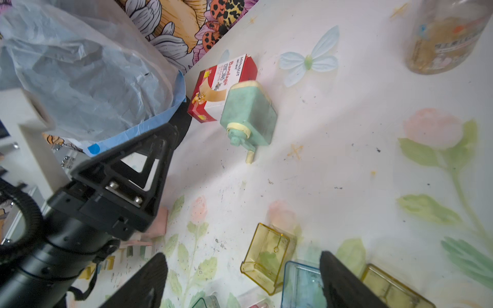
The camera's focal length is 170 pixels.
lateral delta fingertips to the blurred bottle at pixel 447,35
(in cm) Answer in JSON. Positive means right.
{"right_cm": 18.9}

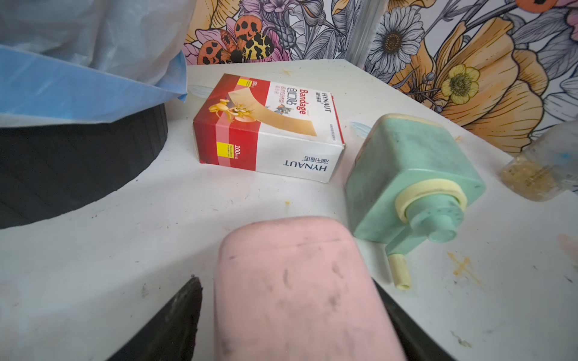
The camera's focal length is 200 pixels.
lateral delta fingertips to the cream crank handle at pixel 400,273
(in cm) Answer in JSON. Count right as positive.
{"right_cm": 7.9}

